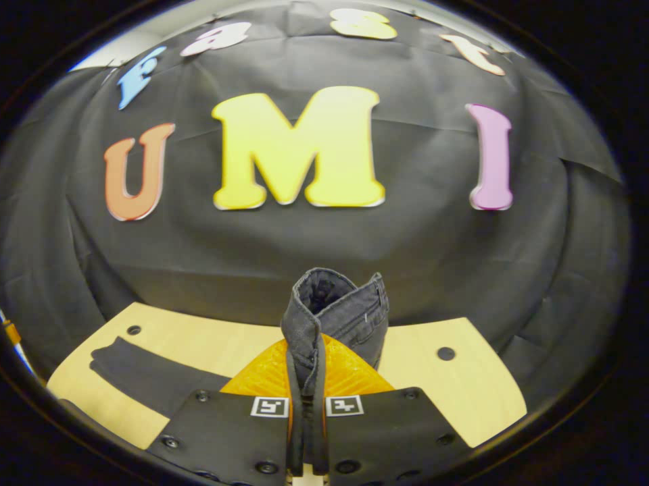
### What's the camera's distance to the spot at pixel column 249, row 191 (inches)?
16.0 inches.

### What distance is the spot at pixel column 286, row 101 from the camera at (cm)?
35.6 centimeters.

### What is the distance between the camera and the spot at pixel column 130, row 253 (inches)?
18.6 inches.

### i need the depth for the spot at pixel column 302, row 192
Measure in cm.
40.5 centimeters.

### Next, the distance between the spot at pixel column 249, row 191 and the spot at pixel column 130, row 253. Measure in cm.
47.5 centimeters.

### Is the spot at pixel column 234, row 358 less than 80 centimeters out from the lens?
Yes.

